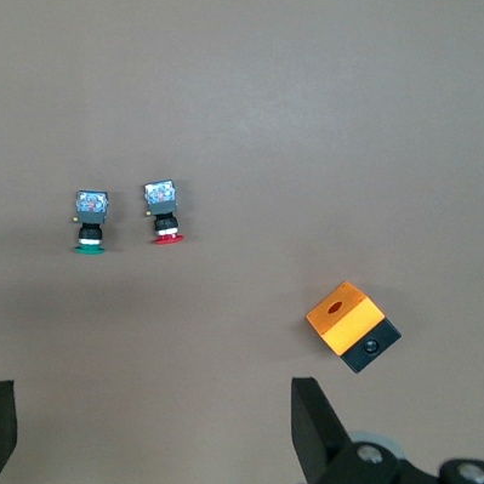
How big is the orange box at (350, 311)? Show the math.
Actual size ≈ 6.9 cm
Edge pixels: (322, 336), (367, 297)
Size in pixels = √((367 - 322)² + (336 - 297)²) = 60 px
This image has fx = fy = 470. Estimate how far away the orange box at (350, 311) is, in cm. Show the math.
Depth = focal length · actual size / size in pixels = 470 · 6.9 / 60 = 54.0 cm
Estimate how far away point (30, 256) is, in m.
0.611
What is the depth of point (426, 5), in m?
0.567
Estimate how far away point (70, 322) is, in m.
0.623
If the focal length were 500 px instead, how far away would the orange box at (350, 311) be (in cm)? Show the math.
Depth = focal length · actual size / size in pixels = 500 · 6.9 / 60 = 57.5 cm
